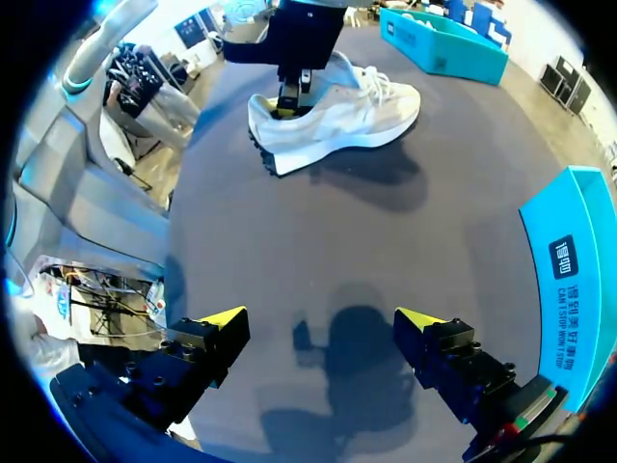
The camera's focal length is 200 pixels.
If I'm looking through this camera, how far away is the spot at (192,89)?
The spot at (192,89) lies at roughly 226cm from the camera.
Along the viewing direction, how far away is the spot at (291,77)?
From where the picture was taken, the spot at (291,77) is about 17cm away.
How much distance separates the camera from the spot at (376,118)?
From where the picture was taken, the spot at (376,118) is about 24cm away.
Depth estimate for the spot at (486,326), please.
The distance between the lens and the spot at (486,326) is 19cm.
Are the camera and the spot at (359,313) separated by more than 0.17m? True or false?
True
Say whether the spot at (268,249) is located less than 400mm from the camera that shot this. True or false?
True
